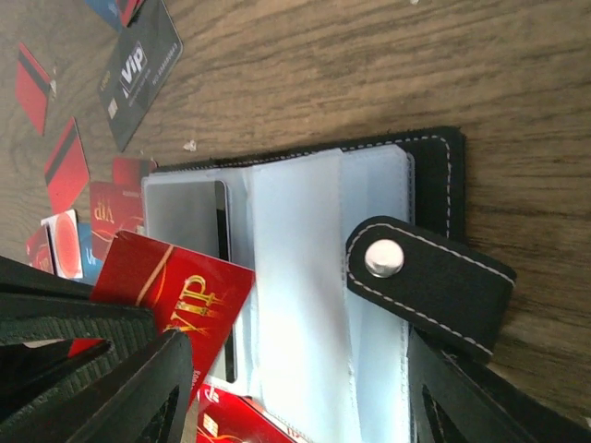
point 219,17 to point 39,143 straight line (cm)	25.8
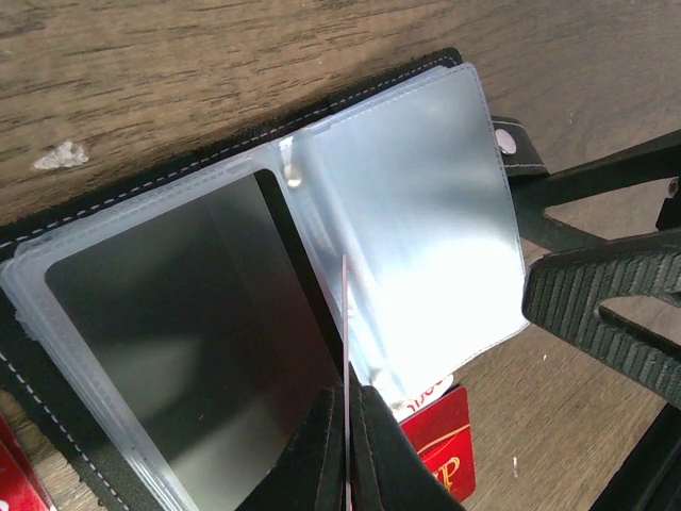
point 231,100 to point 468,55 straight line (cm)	9.4
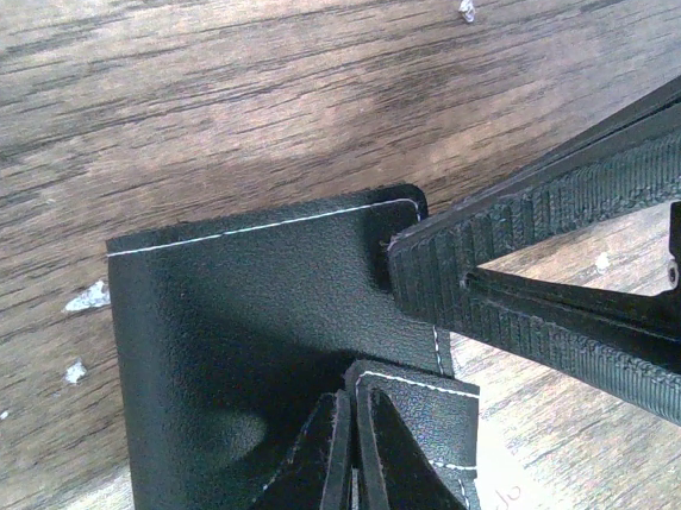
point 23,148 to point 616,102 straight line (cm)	15.8
